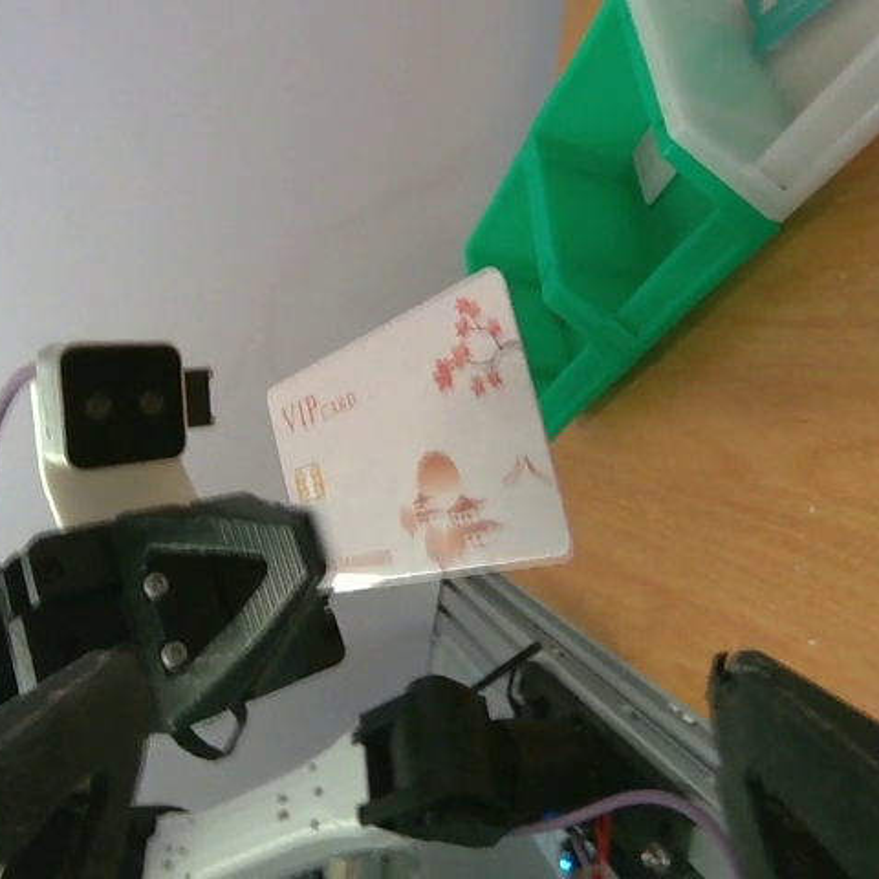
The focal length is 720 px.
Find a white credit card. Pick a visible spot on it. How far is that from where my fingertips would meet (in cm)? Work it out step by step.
Where the fingertips would meet: at (426, 689), depth ≈ 9.5 cm
White credit card: at (412, 444), depth ≈ 14.9 cm
Ahead = object depth − fingertip depth = 14.9 − 9.5 = 5.4 cm
Right of the fingertips ≈ -0.2 cm
Down from the fingertips ≈ -3.2 cm
Distance = √(ahead² + right² + down²) = √(5.4² + (-0.2)² + (-3.2)²) = 6.3 cm
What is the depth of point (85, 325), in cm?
63.0
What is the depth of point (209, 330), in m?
0.665
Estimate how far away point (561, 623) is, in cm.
54.2
